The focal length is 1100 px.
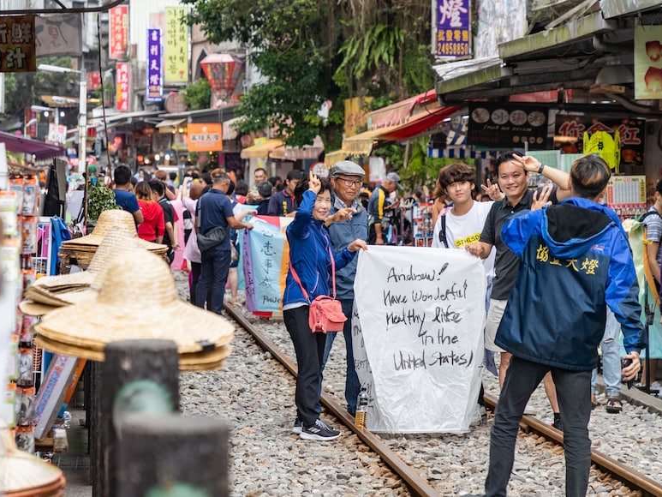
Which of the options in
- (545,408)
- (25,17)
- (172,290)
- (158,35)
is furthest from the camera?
(158,35)

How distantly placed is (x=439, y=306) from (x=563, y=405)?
2755 mm

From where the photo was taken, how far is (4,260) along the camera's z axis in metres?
4.23

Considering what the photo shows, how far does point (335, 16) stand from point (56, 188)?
1869cm

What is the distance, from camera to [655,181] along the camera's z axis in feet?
57.9

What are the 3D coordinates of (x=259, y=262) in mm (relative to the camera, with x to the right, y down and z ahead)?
(-981, 195, 15148)

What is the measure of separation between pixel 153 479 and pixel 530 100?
595 inches

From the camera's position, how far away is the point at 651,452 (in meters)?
8.32

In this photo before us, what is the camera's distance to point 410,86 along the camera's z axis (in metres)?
26.2

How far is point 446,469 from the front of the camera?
25.6ft

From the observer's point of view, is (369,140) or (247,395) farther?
(369,140)

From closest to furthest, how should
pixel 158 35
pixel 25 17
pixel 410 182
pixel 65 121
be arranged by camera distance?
pixel 25 17, pixel 410 182, pixel 158 35, pixel 65 121

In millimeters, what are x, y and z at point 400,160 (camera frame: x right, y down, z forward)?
(1658, -2100, 26362)

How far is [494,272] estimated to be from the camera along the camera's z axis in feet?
29.0

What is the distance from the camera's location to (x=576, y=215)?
19.0 feet

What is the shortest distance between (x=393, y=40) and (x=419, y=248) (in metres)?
17.7

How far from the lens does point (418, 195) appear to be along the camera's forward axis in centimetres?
2160

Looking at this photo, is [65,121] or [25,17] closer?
[25,17]

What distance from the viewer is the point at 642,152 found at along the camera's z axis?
17.6 metres

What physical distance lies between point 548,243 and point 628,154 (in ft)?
40.0

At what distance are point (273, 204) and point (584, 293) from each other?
11213 millimetres

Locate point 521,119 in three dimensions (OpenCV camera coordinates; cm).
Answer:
(282, -190, 1633)

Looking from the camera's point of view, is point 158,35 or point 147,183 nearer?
point 147,183
